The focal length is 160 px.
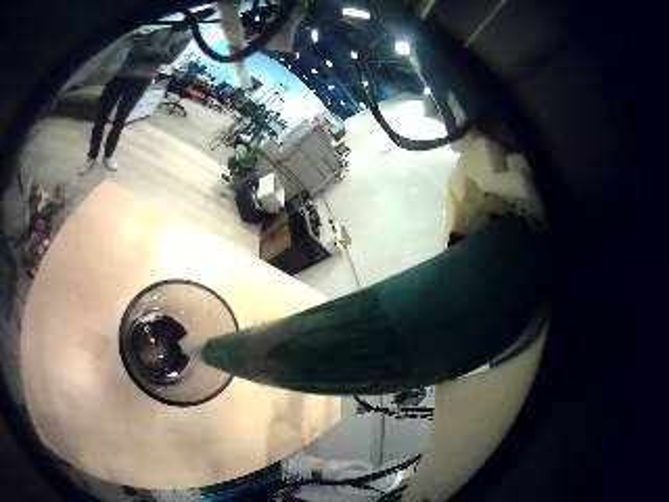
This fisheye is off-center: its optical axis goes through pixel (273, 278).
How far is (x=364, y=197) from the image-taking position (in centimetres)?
150.6

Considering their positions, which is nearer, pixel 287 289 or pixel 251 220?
pixel 287 289

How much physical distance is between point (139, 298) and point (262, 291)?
0.488 meters

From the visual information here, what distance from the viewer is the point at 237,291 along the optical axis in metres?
0.499

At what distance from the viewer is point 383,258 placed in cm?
119.9

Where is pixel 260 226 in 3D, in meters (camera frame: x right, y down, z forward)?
(-0.171, -0.725, 2.138)

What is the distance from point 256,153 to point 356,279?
1.730m

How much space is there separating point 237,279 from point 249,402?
0.384 meters

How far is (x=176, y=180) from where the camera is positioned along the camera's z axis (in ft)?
4.300

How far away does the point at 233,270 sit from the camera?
1.703 feet

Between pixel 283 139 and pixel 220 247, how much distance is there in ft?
7.078

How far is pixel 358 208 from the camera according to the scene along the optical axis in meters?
1.537

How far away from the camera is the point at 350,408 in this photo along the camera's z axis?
3.023 ft

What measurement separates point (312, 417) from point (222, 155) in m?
3.339

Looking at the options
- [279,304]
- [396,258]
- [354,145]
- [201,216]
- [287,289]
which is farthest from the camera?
[354,145]

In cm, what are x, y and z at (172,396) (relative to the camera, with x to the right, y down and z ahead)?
(-9.1, 10.7, 10.4)

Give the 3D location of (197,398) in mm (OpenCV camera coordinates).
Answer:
(-66, 107, 108)

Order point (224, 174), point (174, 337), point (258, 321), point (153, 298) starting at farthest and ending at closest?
point (224, 174) > point (258, 321) > point (174, 337) > point (153, 298)

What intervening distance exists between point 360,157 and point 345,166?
0.418 meters

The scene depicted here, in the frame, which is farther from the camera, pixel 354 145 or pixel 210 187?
pixel 354 145

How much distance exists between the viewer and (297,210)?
66.48 inches

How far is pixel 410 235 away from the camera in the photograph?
3.456 ft
